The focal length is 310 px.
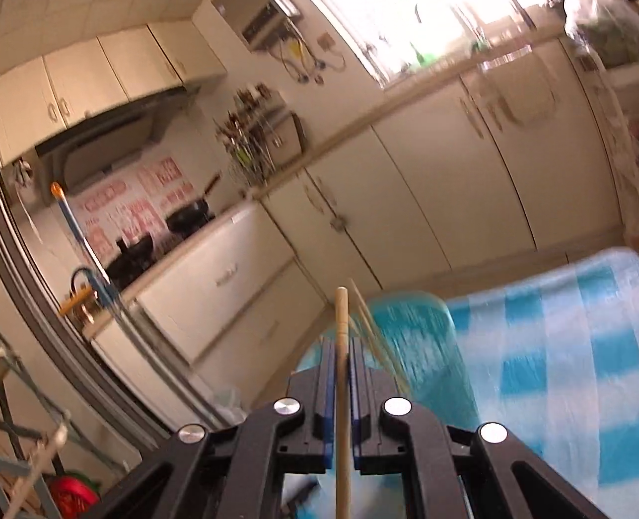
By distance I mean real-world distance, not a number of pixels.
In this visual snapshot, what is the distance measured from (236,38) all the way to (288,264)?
150.6 cm

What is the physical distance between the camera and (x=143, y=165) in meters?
1.639

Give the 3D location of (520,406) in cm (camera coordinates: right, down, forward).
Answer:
(19.9, 14.6, 23.0)

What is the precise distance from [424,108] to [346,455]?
40.12 inches

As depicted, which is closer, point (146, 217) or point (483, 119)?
point (483, 119)

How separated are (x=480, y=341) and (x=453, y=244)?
83.7 centimetres

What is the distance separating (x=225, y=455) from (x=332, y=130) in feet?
5.781

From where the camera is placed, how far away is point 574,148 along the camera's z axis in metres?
0.649

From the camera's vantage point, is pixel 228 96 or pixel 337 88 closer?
pixel 337 88

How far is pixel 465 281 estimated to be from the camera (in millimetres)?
1159

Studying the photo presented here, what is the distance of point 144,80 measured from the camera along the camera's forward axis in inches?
51.51

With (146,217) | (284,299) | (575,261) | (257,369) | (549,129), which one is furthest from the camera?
(146,217)

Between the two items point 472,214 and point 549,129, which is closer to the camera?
point 549,129

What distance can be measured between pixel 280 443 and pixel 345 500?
52 mm

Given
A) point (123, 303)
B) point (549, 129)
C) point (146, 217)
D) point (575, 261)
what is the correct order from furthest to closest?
point (146, 217) > point (575, 261) > point (549, 129) > point (123, 303)

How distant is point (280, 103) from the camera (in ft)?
5.465

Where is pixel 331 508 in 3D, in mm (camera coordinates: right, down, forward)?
(7, 270, 251)

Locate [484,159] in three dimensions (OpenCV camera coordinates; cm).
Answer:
(53.1, -33.3, 85.5)

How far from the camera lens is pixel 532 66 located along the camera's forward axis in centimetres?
51.8

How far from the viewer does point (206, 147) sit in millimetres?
1978

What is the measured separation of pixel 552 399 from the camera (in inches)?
8.16

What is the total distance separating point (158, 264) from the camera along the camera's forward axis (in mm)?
1092

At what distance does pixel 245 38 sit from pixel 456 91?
127.4 centimetres
